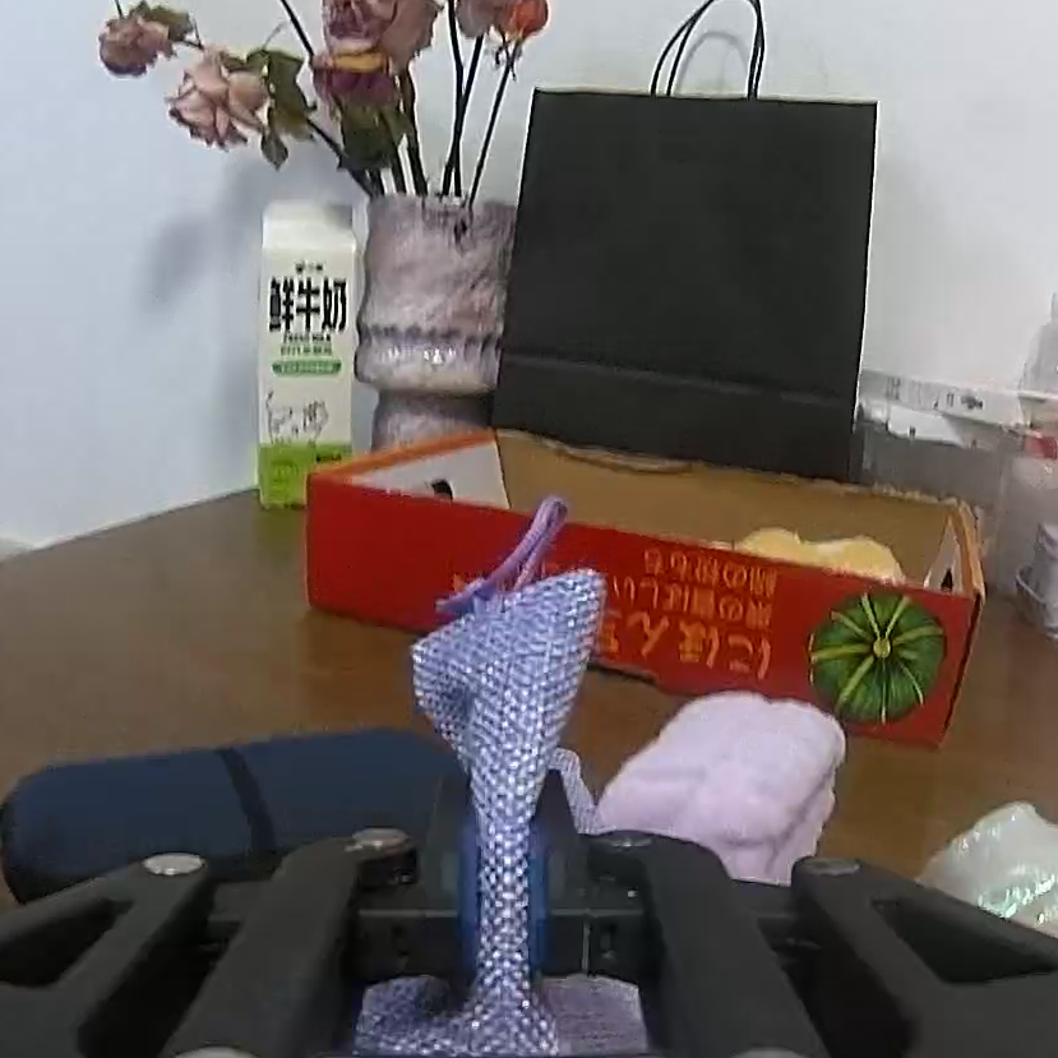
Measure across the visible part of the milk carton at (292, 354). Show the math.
Actual size: about 6.9 cm
Edge pixels: (259, 353), (352, 356)
Size in the image = sqrt((352 - 259)^2 + (356 - 353)^2) = 93 px
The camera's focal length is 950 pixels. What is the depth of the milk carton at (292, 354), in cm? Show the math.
Depth = focal length * actual size / size in the image = 950 * 6.9 / 93 = 70.5 cm
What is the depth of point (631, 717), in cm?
38.7
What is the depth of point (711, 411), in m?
0.608
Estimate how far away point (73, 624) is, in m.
0.442
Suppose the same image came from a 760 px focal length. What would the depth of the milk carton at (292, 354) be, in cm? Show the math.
Depth = focal length * actual size / size in the image = 760 * 6.9 / 93 = 56.4 cm
